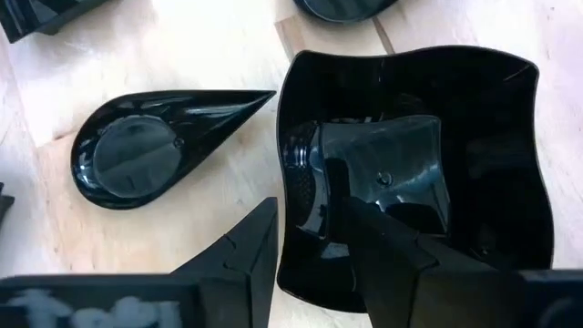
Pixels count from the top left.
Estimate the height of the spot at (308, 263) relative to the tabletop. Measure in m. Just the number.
0.027
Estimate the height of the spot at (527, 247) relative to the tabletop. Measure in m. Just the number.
0.033
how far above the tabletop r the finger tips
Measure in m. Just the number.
0.023
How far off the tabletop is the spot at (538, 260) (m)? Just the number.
0.036
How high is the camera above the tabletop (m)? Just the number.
0.134
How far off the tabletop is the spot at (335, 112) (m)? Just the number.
0.015
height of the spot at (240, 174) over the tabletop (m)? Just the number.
0.000
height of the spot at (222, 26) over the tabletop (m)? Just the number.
0.000
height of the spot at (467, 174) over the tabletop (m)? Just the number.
0.016
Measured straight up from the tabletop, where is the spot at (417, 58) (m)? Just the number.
0.034
